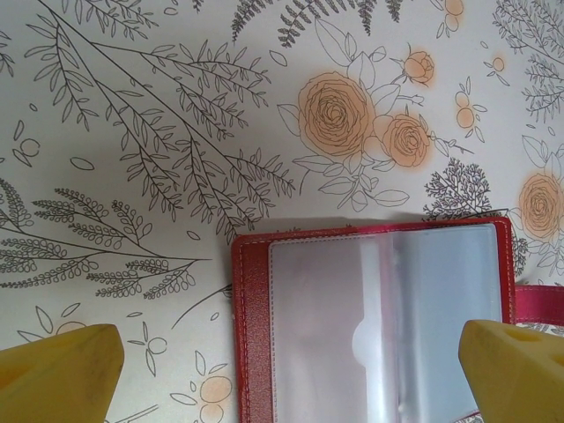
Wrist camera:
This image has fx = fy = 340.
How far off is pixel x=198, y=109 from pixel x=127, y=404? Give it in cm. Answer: About 11.6 centimeters, straight-line.
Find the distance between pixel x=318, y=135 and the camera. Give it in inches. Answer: About 6.1 inches.
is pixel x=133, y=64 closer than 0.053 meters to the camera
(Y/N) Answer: N
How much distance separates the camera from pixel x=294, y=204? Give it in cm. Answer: About 15.2 centimeters from the camera.
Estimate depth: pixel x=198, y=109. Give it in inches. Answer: 5.4 inches from the camera.
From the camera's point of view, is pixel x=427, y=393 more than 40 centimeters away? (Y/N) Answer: N
